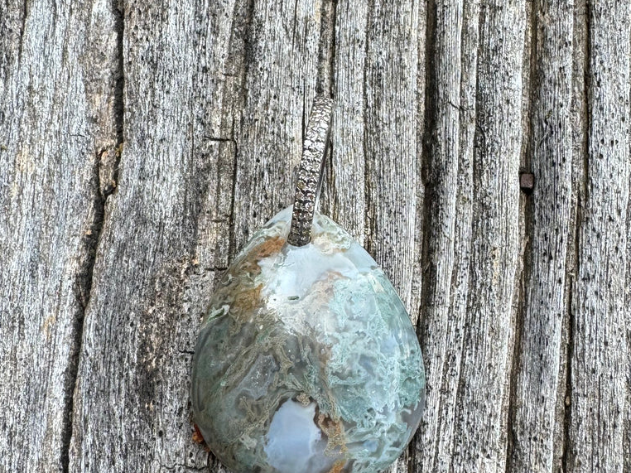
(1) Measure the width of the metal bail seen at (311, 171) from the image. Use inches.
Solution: Somewhere near 0.1 in.
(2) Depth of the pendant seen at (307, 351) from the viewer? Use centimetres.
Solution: The depth is 11.1 cm.
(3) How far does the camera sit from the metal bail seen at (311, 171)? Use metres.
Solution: I'd estimate 0.105 m.
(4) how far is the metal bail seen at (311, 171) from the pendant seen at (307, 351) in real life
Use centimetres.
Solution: Looks like 2.1 cm.
